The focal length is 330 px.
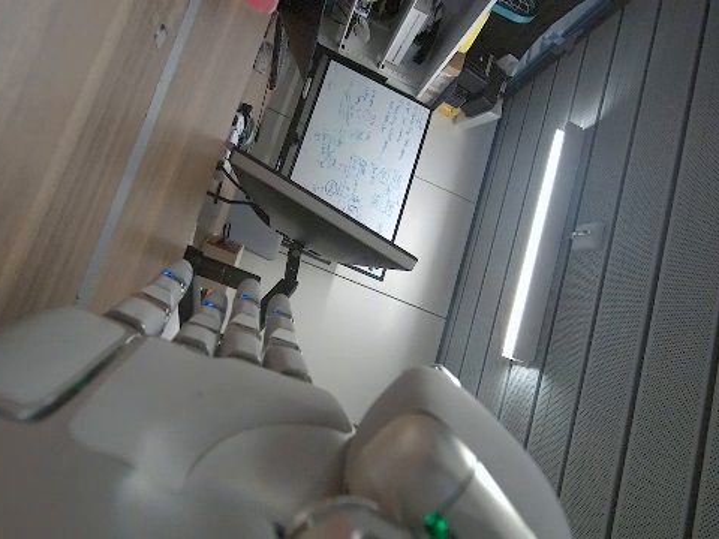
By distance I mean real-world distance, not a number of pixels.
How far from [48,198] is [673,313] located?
1.833 meters

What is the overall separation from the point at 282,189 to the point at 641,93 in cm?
215.2

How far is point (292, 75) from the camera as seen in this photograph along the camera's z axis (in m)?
2.259

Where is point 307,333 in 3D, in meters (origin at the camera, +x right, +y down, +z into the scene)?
(-0.368, 0.410, 2.267)

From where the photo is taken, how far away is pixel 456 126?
283.8 cm

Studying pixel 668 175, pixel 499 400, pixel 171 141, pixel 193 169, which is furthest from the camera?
pixel 499 400

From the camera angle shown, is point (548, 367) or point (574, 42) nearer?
point (548, 367)

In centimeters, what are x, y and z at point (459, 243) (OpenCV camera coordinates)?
(75.1, -18.5, 274.8)

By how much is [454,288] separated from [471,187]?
765 millimetres

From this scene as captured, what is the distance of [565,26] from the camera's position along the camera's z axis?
8.268 ft

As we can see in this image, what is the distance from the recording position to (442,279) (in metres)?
2.664

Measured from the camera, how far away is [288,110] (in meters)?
2.226

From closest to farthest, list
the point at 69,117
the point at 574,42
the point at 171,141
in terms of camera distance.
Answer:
the point at 69,117
the point at 171,141
the point at 574,42

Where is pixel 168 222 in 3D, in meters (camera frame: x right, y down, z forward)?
(-0.223, -0.051, 0.359)

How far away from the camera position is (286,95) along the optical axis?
2231 mm

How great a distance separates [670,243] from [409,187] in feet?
4.414

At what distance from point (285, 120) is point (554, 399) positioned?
6.912 feet

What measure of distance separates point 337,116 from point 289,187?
1946 millimetres

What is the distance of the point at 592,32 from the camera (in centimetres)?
242.2

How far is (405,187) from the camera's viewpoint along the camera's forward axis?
244.2 centimetres

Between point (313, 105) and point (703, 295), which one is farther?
point (313, 105)

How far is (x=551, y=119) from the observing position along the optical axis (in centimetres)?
246.2

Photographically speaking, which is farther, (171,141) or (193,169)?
(193,169)
